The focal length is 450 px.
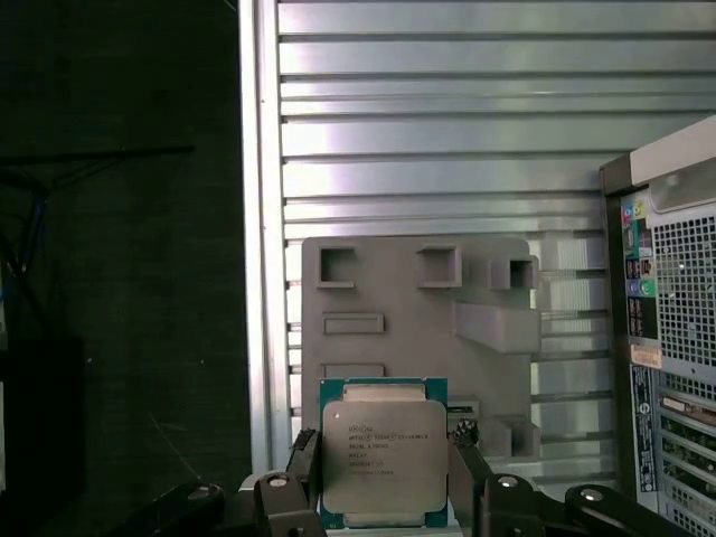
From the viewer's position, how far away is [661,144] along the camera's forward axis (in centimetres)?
34.5

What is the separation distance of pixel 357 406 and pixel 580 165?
39.2 cm

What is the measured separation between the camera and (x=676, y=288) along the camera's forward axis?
1.174 feet

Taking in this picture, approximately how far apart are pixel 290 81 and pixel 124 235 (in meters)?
1.000

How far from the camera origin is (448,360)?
0.420m

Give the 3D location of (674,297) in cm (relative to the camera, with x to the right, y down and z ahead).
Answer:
(26.0, 1.8, 35.9)

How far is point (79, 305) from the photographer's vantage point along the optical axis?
48.30 inches

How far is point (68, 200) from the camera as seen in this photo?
1.232m

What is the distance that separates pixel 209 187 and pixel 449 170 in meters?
0.968

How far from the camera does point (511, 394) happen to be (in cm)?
42.3

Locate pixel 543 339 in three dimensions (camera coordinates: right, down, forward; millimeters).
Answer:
(182, 64, 432)

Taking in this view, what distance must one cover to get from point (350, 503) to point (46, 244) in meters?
1.390

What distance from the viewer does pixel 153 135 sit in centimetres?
124.1

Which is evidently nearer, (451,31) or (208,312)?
(451,31)

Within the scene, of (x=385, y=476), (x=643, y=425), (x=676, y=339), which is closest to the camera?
(x=385, y=476)

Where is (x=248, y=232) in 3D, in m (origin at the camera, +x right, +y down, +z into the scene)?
(-0.102, -0.040, 0.420)

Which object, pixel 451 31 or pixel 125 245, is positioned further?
pixel 125 245

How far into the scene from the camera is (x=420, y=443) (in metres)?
0.151

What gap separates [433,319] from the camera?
16.55 inches

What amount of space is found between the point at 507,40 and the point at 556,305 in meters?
0.267

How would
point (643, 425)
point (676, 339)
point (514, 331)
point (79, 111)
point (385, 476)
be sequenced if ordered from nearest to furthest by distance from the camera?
point (385, 476), point (514, 331), point (676, 339), point (643, 425), point (79, 111)

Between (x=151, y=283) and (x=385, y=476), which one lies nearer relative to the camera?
(x=385, y=476)

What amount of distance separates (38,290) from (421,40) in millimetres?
1265
